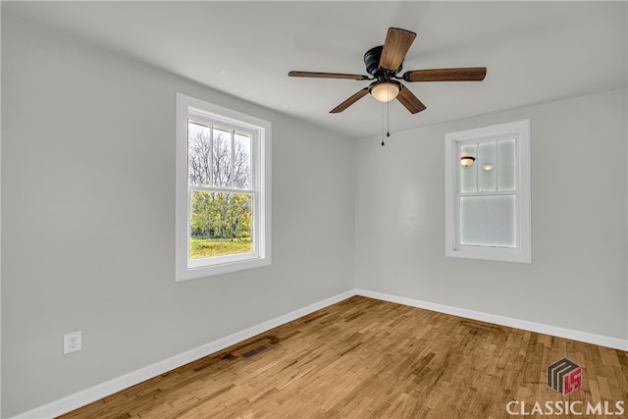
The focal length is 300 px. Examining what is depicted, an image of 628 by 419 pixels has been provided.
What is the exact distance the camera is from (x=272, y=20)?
1.89 meters

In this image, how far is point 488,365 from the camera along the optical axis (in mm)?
2629

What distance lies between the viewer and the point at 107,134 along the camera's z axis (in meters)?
2.23

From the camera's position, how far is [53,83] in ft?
6.54

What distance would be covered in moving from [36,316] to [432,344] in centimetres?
323

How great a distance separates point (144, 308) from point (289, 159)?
7.29ft

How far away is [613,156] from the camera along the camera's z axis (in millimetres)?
2977

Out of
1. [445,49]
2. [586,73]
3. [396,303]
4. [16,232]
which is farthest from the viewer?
[396,303]

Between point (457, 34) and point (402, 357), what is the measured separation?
104 inches

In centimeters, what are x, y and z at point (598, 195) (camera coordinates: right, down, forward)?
(285, -14, 304)

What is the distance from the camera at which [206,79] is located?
2703mm

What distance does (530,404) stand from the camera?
2100 mm

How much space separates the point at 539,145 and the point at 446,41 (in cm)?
206

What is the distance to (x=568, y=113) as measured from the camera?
319 centimetres

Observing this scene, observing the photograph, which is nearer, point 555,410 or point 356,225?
point 555,410

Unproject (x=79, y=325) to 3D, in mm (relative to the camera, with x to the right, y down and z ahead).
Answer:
(-1617, 800, 2094)

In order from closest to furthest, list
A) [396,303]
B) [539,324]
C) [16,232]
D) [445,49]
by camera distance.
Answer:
[16,232] < [445,49] < [539,324] < [396,303]

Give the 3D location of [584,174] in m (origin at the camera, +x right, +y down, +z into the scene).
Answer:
(2.78, -0.36, 3.12)

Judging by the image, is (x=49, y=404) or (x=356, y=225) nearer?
(x=49, y=404)

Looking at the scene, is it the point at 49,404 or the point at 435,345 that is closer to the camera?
the point at 49,404

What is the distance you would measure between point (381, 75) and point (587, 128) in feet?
8.18

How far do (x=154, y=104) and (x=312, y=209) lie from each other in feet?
7.33

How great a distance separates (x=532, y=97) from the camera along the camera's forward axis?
10.3 feet
